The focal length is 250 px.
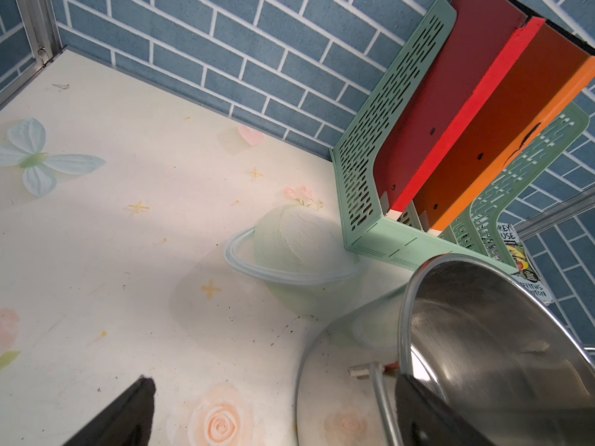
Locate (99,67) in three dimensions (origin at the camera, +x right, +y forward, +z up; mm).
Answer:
(-329, 402, 242)

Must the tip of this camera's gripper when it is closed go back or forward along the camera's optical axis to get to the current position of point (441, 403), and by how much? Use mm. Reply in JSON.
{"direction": "back", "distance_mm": 17}

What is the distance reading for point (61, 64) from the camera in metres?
0.370

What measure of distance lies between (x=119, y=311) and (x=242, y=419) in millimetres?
163

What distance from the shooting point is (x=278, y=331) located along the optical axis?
0.306 m

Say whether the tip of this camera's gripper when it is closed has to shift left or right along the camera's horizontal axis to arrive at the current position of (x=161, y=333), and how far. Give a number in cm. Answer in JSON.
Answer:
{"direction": "left", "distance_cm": 13.5}

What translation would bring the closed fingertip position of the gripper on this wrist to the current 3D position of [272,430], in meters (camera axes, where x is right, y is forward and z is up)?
(-0.018, 0.155, -0.147)

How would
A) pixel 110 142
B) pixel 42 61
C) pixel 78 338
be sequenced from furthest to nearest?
pixel 42 61 → pixel 110 142 → pixel 78 338

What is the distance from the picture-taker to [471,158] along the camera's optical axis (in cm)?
36.6

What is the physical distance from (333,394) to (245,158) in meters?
0.363

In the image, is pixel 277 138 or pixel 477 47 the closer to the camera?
pixel 477 47

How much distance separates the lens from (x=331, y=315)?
1.168ft

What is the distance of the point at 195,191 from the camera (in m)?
0.359

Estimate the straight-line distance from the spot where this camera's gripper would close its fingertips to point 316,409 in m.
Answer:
0.178

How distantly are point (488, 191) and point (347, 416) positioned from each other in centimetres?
57.8

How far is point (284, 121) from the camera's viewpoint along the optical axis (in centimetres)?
53.8

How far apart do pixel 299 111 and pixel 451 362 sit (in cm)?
46.8

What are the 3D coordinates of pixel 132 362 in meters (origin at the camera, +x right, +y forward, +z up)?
(-0.160, 0.221, -0.126)

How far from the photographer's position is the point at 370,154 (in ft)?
1.508

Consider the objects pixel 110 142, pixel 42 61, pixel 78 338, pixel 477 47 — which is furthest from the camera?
pixel 42 61

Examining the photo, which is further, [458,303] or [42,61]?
[42,61]

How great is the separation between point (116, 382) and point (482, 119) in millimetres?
510

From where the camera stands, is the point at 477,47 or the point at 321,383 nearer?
the point at 321,383

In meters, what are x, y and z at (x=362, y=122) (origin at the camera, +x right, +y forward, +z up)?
(0.122, 0.508, 0.180)

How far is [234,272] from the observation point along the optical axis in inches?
12.60

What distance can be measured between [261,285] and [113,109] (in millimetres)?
340

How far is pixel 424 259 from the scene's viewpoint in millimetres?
472
